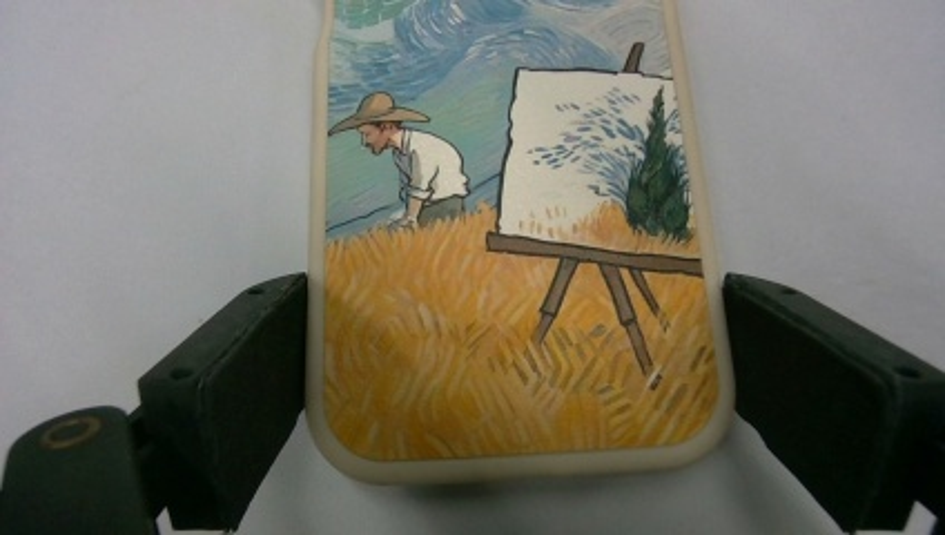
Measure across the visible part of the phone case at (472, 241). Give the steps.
Actual size ≈ 6.9 cm
Edges: (313, 241), (712, 241)
Size in pixels = 712 - 313 = 399 px
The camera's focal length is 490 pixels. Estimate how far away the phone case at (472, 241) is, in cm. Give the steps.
Depth = focal length * actual size / size in pixels = 490 * 6.9 / 399 = 8.5 cm
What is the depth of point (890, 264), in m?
0.105
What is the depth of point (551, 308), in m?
0.081
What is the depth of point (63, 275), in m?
0.110
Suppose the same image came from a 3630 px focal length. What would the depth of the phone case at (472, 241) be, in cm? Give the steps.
Depth = focal length * actual size / size in pixels = 3630 * 6.9 / 399 = 62.8 cm
